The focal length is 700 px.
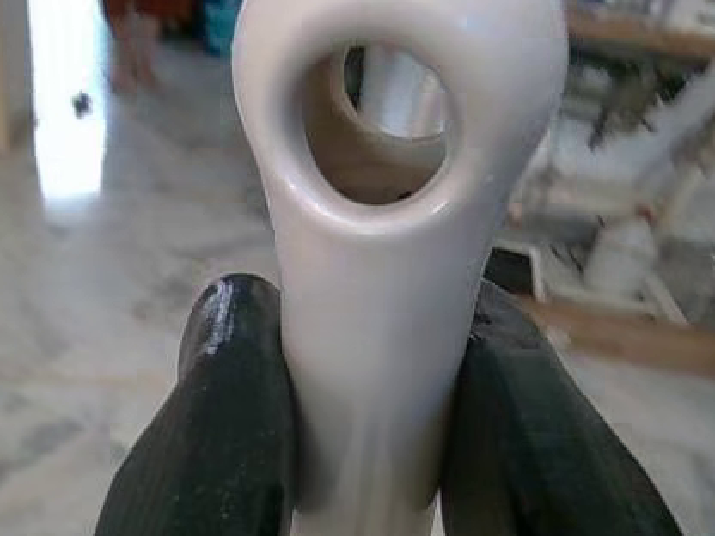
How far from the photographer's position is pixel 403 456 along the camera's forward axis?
82mm

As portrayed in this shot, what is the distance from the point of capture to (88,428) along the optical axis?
1125 mm

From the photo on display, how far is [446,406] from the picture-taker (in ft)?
0.269

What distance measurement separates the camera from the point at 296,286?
0.071 metres

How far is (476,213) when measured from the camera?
67 mm

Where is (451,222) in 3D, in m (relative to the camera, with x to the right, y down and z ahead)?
(0.009, -0.004, 0.065)

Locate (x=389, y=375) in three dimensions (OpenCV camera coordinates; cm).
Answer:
(0.3, 1.1, 7.2)

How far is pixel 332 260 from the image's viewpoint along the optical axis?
0.221 feet

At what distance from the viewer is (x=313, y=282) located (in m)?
0.069

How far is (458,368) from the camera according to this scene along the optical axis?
0.080 m

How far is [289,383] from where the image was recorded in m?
0.076

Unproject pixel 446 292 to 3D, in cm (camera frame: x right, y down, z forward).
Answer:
(0.9, 0.2, 6.8)
